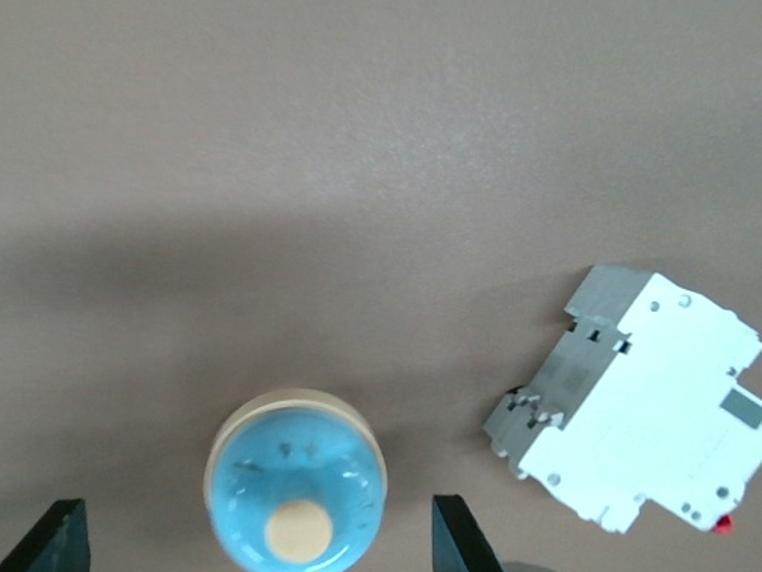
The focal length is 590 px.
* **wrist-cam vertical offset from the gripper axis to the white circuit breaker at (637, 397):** Up 3 cm
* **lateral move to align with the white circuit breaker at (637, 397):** Right 11 cm
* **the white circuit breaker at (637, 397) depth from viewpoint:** 18 cm
